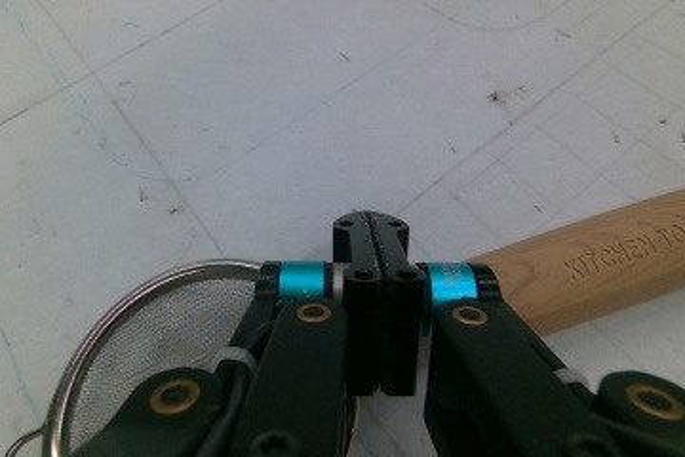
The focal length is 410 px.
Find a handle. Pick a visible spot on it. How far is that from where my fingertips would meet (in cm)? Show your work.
Where the fingertips would meet: pixel (362, 256), depth ≈ 11.4 cm
Handle: pixel (607, 261), depth ≈ 9.8 cm
Forward = object depth - fingertip depth = 9.8 - 11.4 = -1.6 cm
Right of the fingertips ≈ 5.7 cm
Down from the fingertips ≈ 0.0 cm
Distance = √(forward² + right² + down²) = √((-1.6)² + 5.7² + 0.0²) = 5.9 cm
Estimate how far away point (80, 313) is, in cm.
12.0
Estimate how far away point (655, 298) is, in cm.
10.9
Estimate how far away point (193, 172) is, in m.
0.14
